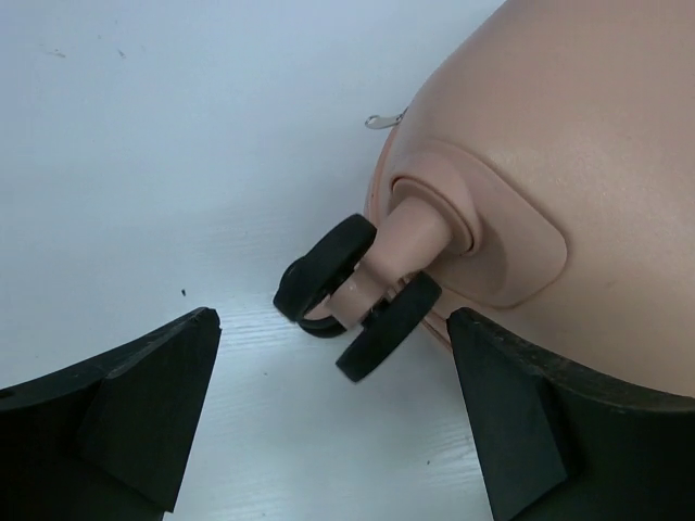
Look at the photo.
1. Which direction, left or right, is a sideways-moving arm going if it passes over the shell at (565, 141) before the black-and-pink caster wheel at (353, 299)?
Left.
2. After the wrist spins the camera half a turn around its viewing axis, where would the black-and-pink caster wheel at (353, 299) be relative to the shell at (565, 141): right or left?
Right.
